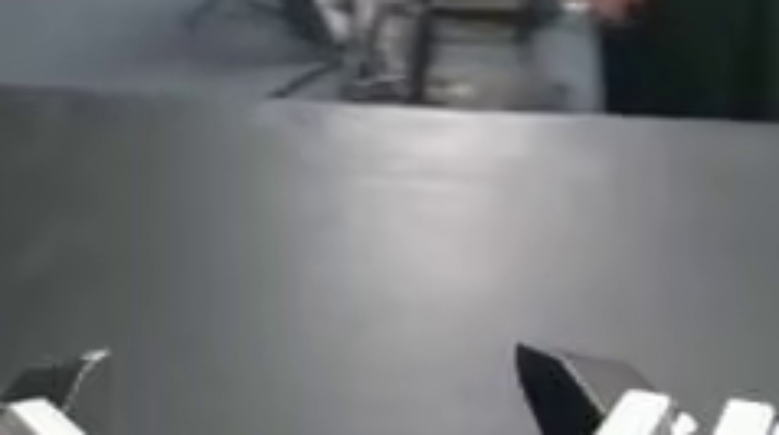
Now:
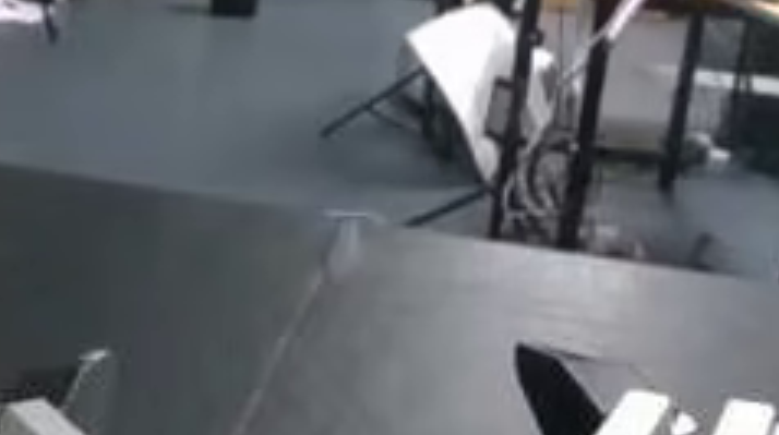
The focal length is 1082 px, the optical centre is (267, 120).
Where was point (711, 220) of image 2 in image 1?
[562, 69]
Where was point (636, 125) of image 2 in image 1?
out of view
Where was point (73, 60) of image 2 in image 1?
out of view
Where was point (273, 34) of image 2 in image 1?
out of view
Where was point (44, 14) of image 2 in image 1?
out of view
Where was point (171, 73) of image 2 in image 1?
out of view
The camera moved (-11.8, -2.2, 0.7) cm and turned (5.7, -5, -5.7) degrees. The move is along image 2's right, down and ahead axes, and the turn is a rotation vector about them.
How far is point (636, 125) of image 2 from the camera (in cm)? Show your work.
In image 1: out of view, so can't triangulate
Depth by eye ≈ 374.0 cm
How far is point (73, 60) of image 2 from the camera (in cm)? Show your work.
In image 1: out of view, so can't triangulate
Depth by eye ≈ 420.6 cm
